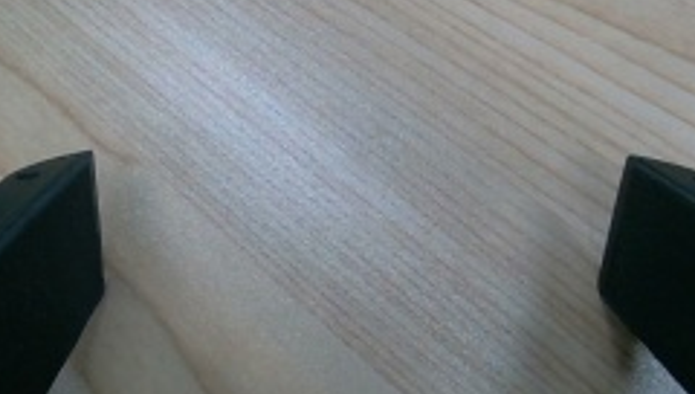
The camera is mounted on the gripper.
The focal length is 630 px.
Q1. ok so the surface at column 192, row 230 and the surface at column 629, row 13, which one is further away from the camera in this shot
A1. the surface at column 629, row 13

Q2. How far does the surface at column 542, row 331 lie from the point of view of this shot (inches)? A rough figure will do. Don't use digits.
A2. four inches

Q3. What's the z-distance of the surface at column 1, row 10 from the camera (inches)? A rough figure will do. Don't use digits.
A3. five inches

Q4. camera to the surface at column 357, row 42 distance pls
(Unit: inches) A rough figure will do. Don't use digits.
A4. five inches

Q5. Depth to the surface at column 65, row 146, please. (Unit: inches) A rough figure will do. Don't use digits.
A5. four inches

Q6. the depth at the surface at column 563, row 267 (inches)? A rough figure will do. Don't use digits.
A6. four inches

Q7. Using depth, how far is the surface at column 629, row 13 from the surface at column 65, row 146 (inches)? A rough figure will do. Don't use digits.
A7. four inches

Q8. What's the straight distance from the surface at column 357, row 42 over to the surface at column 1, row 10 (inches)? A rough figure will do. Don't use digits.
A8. three inches

